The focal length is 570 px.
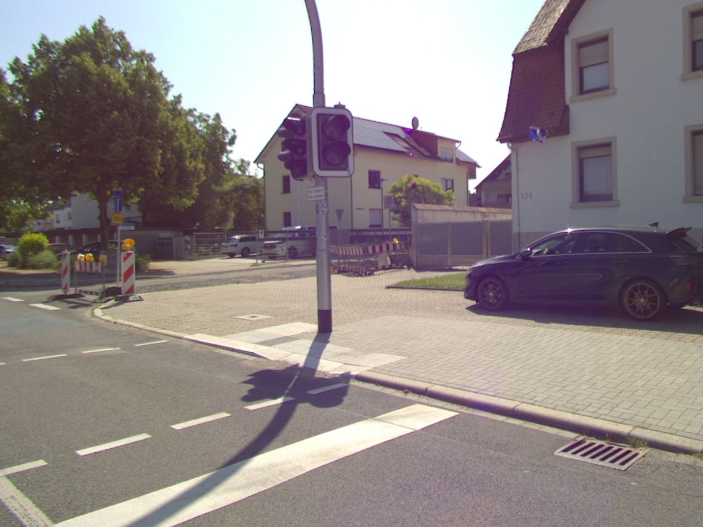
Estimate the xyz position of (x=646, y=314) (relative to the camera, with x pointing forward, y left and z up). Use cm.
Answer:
(815, -443, -76)

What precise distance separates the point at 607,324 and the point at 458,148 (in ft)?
144

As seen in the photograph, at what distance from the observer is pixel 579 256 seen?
8.90 metres

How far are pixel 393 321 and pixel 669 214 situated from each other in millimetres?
9240

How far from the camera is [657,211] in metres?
14.5

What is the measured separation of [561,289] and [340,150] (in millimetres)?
4168

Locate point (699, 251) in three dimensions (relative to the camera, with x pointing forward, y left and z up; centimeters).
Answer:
(783, -509, 16)

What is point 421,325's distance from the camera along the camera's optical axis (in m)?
9.04

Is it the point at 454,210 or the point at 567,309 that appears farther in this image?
the point at 454,210

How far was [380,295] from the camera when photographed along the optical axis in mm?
13618

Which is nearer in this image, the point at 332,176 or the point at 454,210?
the point at 332,176

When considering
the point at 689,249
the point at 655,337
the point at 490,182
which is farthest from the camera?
the point at 490,182

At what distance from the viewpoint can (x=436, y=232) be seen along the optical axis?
21.0 metres

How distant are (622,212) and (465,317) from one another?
819cm

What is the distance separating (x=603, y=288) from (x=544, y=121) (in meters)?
9.71

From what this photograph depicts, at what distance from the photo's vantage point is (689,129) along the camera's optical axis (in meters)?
13.7

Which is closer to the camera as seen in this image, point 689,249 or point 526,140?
point 689,249

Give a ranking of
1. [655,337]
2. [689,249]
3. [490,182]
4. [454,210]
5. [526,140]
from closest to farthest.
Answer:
[655,337]
[689,249]
[526,140]
[454,210]
[490,182]

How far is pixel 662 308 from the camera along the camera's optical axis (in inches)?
313

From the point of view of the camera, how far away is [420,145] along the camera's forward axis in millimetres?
49735

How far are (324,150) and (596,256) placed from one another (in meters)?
4.50

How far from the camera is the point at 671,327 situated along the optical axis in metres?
7.59

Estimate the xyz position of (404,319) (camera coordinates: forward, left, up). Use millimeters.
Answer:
(9829, -933, -933)
